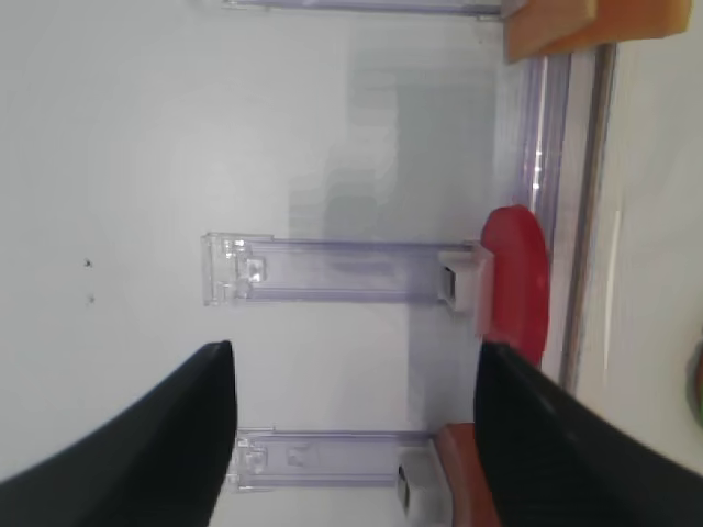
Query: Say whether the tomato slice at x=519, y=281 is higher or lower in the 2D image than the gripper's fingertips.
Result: In the 2D image, the tomato slice at x=519, y=281 appears higher than the gripper's fingertips.
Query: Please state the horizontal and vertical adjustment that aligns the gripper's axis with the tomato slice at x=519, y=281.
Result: You'd move 7.1 cm to the right and 3.0 cm down.
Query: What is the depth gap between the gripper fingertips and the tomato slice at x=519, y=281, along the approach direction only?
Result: Close to 10.3 cm.
